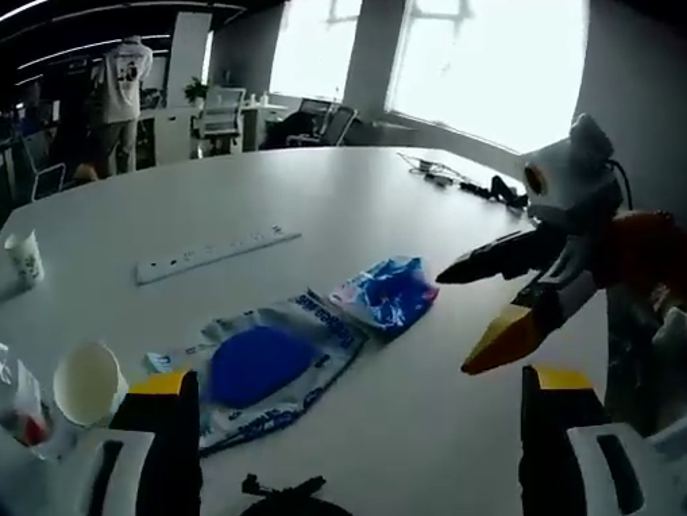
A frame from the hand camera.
In three-dimensional space, how far apart are the blue disc near column 262, row 365 and point column 424, row 428? Use cm. Just the number. -> 16.8
What is the Euclidean distance between the blue packet near column 388, row 295 and the white power strip near column 217, row 253? Use cm. Just the number. -> 26.5
Depth estimate for the blue disc near column 262, row 365, please. Use cm. Just the number. -> 25.6
is the blue packet near column 388, row 295 nearer to camera compared to point column 327, row 462
Return a boolean. -> False
How far is point column 559, row 89 to point column 317, row 57? Use cm. Just the number. -> 288.2
Quick sanity check: the white power strip near column 217, row 253 more than 20 centimetres out from the camera? Return a boolean. -> True
Point column 124, row 184 and point column 327, row 462: distance? Use cm. Just the number. -> 80.6
What's the distance to point column 317, row 57 from the camera position? Use cm. Just the number. -> 302.7
